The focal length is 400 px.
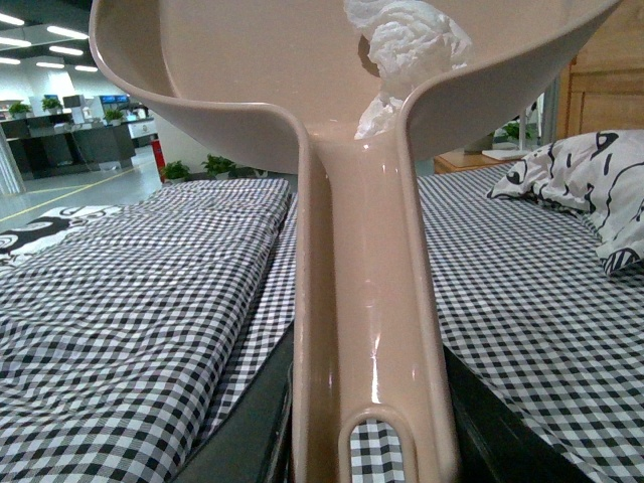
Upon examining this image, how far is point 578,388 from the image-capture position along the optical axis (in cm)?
47.3

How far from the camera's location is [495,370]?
51.8 cm

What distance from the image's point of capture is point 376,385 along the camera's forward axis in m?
0.08

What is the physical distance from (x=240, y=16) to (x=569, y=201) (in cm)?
102.5

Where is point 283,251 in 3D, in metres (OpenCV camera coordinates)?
(-0.095, 0.010, 1.015)

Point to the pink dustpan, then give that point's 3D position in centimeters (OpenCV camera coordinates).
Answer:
[253,91], at (-3.4, -7.7, 19.7)

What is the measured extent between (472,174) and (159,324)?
1.35 m

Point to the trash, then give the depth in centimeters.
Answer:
(408, 45), 15.9 centimeters

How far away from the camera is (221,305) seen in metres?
0.64

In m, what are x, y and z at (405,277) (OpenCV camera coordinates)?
(0.019, 0.007, 0.089)

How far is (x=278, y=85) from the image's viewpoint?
0.20 m

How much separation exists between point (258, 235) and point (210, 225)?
142 mm

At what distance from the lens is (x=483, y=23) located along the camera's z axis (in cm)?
17.0

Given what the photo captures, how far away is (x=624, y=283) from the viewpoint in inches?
26.66

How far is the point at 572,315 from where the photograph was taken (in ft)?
2.00

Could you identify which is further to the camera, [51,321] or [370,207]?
[51,321]

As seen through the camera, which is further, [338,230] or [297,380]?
[338,230]

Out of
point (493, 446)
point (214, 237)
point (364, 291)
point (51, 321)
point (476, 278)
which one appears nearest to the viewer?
point (493, 446)

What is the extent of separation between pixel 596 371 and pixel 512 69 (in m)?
0.53
